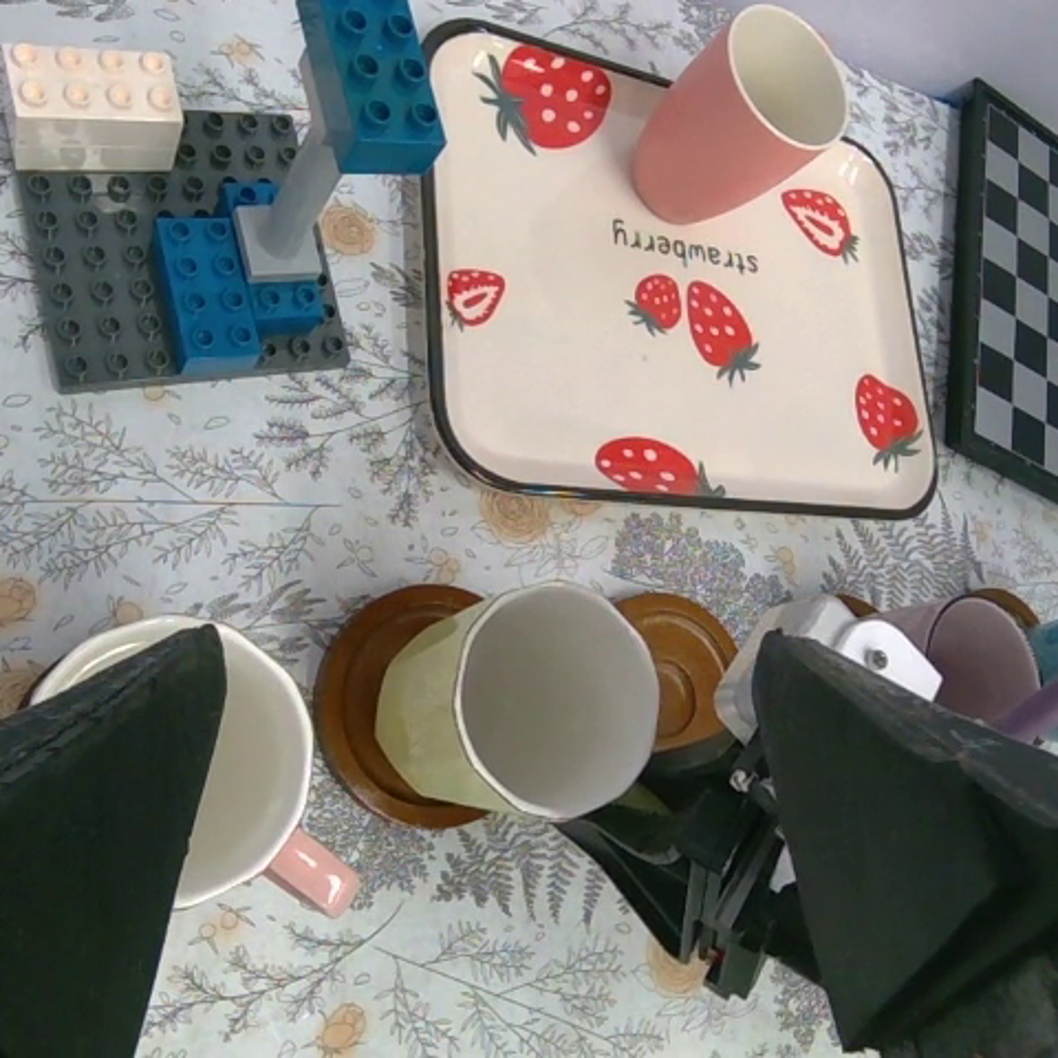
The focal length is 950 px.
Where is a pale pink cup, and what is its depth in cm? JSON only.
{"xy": [748, 120], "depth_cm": 46.7}
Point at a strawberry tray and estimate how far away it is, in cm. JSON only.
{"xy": [675, 364], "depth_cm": 54.7}
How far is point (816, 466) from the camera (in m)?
0.581
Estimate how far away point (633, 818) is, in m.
0.336
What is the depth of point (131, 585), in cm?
39.0
